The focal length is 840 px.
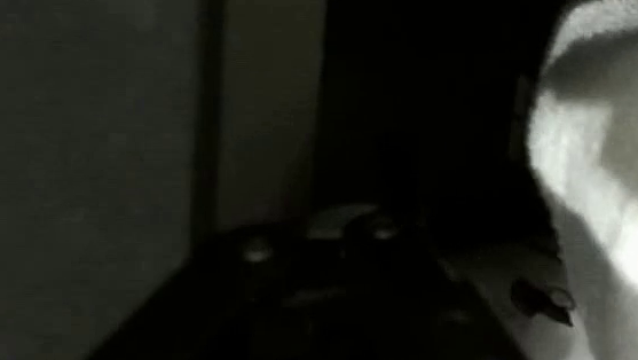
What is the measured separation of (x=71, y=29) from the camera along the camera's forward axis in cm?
10.5

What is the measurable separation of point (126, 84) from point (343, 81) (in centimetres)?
24.6

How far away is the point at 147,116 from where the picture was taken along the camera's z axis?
0.376 ft

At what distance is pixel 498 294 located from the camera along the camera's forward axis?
330mm

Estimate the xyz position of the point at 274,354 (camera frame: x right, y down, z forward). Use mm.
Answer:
(-6, 24, 119)

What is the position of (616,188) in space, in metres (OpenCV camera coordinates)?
(0.056, 0.002, 0.155)

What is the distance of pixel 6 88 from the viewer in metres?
0.10

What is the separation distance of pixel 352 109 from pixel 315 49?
0.24 meters

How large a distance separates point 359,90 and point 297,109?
0.23 meters

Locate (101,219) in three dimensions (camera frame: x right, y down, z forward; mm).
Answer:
(-29, 5, 116)

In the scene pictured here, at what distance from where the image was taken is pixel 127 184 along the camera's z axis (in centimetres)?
11.6

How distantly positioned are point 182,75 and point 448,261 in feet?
0.85

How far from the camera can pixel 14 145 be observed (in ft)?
0.35

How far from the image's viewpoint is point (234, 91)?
12.0cm

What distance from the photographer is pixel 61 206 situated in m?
0.11

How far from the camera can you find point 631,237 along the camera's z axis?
0.15 metres
